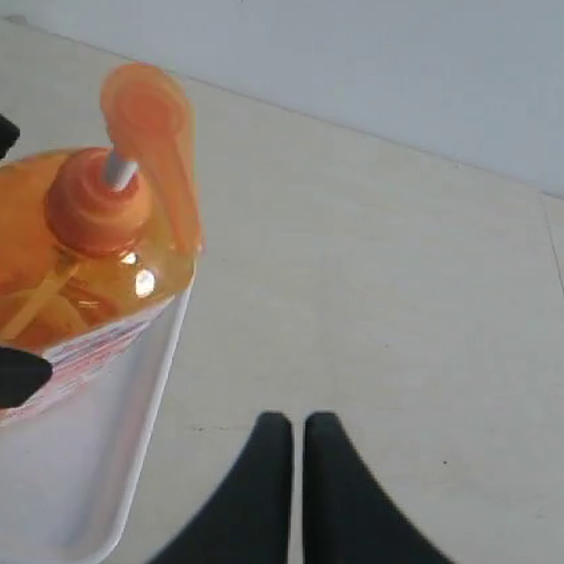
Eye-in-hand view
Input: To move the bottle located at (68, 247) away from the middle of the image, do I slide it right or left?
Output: left
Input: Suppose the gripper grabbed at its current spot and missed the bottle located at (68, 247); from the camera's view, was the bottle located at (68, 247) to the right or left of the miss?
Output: left
